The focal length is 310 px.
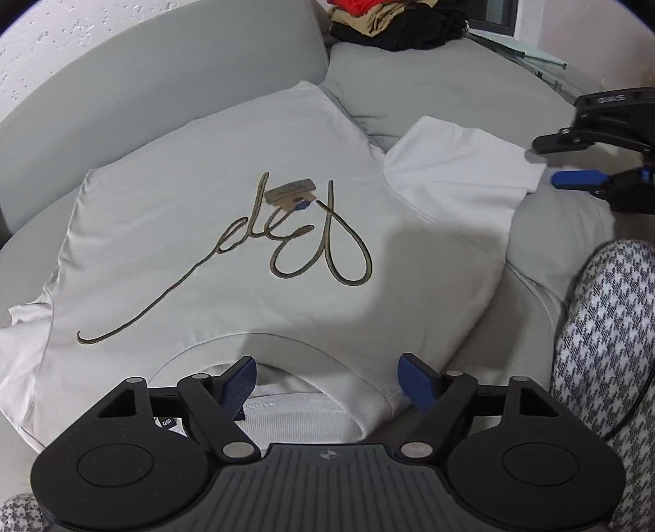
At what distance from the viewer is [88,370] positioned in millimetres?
174

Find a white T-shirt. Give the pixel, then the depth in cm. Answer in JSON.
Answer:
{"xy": [204, 184], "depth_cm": 31.2}

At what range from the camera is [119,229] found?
28.8 centimetres

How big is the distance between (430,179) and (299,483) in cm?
25.9

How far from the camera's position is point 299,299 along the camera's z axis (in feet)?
0.64

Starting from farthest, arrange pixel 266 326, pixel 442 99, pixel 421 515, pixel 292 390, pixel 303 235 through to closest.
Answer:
pixel 442 99, pixel 303 235, pixel 266 326, pixel 292 390, pixel 421 515

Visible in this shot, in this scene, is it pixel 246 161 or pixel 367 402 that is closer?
pixel 367 402

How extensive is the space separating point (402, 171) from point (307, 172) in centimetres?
9.6

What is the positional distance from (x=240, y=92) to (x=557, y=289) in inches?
21.47

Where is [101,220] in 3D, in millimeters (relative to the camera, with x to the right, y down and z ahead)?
(-298, -83, 307)

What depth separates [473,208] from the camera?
22.9 cm

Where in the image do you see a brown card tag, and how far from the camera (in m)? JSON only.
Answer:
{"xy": [290, 192], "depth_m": 0.278}

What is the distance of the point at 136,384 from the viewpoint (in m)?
0.08

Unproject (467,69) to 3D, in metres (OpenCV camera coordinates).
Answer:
(0.186, -0.292, 0.307)

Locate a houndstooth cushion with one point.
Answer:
(605,327)

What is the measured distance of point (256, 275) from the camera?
21.5cm

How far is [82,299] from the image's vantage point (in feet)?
0.74

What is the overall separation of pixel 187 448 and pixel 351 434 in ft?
0.32

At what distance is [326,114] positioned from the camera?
0.39 meters

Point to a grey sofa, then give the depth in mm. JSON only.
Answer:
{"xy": [430, 82], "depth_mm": 321}

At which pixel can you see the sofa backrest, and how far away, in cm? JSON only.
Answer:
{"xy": [163, 82], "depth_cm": 38.9}

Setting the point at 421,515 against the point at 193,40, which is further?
the point at 193,40
